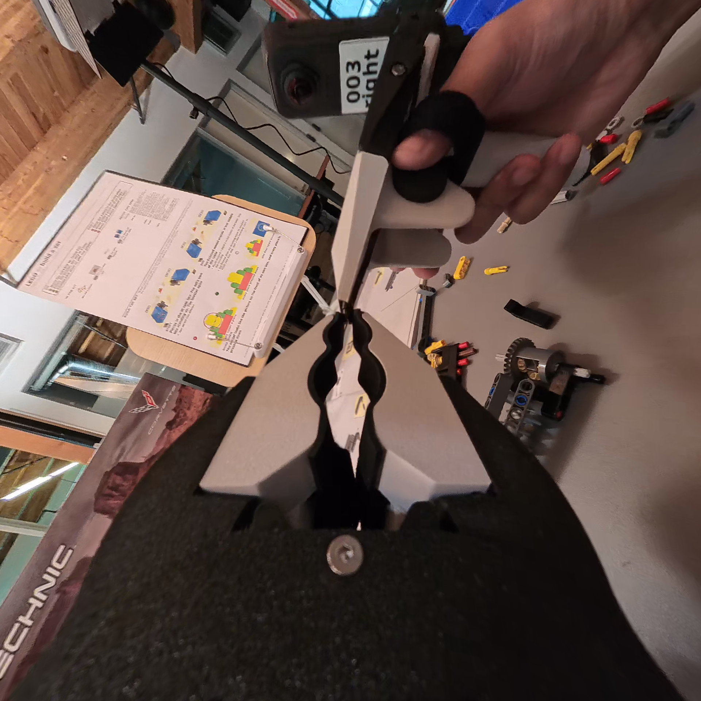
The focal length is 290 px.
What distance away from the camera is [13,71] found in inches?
86.60

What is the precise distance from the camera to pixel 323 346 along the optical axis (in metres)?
0.110

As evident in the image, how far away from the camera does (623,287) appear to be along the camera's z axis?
16.2 cm

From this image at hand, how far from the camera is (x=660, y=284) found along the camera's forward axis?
0.483 feet

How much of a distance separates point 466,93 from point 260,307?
1.410ft

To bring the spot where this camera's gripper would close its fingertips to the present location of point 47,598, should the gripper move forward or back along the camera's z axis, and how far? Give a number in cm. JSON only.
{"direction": "forward", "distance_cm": 14.5}

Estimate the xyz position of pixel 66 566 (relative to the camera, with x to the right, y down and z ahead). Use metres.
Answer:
(-0.301, 0.229, 0.312)

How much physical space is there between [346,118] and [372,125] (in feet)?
19.905

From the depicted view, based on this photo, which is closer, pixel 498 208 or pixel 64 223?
pixel 498 208

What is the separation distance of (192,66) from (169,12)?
48.8 cm

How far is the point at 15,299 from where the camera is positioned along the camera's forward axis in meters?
2.887

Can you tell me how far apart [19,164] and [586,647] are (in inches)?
192.72

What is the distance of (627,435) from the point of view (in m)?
0.135

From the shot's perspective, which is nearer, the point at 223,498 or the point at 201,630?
the point at 201,630

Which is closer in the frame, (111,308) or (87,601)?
(87,601)

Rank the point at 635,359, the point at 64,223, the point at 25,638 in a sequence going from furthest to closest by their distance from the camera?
the point at 64,223 → the point at 25,638 → the point at 635,359

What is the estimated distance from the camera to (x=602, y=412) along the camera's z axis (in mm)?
146

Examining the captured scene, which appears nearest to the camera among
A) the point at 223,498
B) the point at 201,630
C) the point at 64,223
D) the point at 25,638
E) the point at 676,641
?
the point at 201,630

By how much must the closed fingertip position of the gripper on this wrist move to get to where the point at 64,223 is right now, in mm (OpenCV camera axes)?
(-541, -225, 403)

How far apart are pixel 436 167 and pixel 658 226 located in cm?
12.9

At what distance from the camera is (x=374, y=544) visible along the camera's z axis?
5.1 cm

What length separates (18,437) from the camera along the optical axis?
1.979m

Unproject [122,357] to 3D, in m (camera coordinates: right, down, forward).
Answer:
(-3.309, 0.098, 4.275)

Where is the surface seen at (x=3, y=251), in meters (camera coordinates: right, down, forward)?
(-3.409, -0.978, 2.892)

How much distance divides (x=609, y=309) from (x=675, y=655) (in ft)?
0.477

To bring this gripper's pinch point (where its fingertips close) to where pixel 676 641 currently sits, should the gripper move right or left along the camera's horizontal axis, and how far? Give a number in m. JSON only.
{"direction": "right", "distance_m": 0.112}

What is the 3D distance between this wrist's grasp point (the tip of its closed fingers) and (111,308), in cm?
53.8
